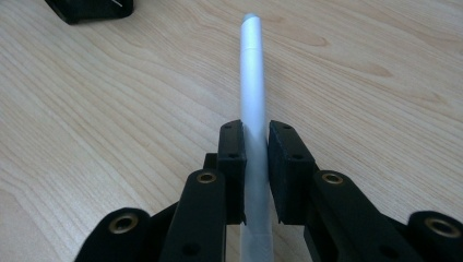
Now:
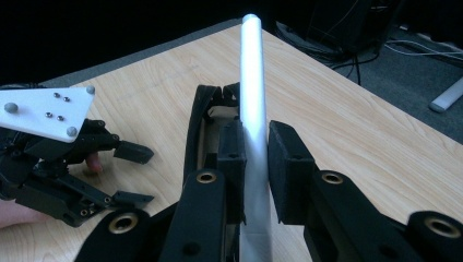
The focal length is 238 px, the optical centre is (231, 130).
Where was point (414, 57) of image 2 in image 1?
out of view
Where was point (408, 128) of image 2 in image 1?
out of view
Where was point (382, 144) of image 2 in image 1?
out of view
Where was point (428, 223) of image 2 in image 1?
on the gripper
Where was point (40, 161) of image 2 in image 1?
moved
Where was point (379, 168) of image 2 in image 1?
out of view
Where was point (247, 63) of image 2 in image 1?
moved
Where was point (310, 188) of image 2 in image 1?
on the gripper
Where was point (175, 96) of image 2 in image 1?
out of view
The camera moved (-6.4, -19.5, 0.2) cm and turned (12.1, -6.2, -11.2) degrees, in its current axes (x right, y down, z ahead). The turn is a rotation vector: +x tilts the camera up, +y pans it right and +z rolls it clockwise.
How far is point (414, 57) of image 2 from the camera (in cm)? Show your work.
Same point in image 1: out of view, so can't triangulate
Depth by eye ≈ 150.0 cm
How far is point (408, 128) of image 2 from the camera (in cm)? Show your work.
Same point in image 1: out of view, so can't triangulate
Depth by eye ≈ 33.8 cm
